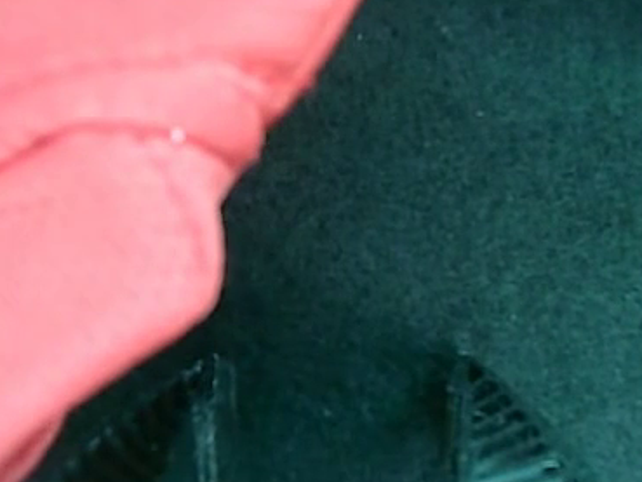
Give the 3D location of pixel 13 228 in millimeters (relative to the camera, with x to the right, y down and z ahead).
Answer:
(-42, -2, 105)

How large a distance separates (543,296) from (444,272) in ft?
0.06

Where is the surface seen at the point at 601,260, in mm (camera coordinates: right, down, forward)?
(49, 3, 140)

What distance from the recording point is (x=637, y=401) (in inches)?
5.44

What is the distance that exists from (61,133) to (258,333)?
47mm

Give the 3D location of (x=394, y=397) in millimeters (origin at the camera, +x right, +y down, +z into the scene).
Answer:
(13, 27, 135)

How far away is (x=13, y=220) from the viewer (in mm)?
105

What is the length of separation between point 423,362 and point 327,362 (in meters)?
0.02

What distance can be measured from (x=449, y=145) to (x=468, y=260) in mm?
20

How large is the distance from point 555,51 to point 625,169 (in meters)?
0.02

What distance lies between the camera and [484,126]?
0.14 meters

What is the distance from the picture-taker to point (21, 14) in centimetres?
11.5

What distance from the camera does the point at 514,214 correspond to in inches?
5.47

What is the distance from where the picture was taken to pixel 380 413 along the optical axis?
0.441 ft

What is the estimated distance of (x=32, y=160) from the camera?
10.7 cm

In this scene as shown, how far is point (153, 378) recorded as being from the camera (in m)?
0.12

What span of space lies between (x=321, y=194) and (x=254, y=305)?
2.2cm

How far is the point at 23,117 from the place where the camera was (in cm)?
10.9
